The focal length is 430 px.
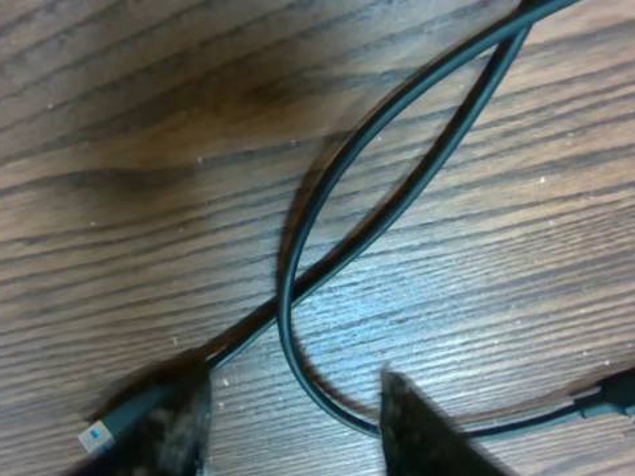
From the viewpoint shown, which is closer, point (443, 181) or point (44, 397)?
point (443, 181)

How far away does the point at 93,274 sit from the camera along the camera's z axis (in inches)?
4.80

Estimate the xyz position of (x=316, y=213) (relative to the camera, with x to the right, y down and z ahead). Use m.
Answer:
(0.000, -0.007, 0.117)

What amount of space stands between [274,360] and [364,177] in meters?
0.067

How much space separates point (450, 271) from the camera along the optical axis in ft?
0.426

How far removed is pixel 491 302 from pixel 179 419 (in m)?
0.102

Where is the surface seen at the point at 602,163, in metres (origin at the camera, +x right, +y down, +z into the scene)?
(0.077, -0.020, 0.119)

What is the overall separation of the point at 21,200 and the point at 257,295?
0.226ft

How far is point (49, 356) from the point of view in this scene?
0.437ft

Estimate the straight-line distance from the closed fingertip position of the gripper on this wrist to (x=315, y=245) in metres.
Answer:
0.043

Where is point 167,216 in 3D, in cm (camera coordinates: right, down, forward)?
(-4.1, -0.6, 11.6)

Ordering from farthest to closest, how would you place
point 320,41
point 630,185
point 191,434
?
point 630,185 > point 320,41 > point 191,434

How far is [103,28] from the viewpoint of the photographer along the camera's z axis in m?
0.096

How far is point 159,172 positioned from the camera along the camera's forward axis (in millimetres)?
111

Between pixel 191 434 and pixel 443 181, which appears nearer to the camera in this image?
pixel 191 434

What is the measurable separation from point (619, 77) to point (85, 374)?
17.6 cm

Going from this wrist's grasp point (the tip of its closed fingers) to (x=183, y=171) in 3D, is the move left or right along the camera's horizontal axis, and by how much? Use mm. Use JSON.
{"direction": "left", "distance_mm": 31}

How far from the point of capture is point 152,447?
60mm

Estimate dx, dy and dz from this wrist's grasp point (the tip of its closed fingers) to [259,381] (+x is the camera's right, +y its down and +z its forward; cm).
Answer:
(-1.5, 1.4, 4.8)

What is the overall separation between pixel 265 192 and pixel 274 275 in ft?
0.085

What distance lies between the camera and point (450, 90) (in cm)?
10.7

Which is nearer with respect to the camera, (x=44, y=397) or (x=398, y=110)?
(x=398, y=110)

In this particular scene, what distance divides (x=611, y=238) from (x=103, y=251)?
14.8 cm

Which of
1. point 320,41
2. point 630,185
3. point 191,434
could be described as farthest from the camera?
point 630,185

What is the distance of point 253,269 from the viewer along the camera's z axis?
0.409ft

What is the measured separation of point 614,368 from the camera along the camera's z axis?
0.152 meters

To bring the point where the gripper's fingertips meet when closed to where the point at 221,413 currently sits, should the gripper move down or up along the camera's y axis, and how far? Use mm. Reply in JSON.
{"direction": "down", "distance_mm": 27}
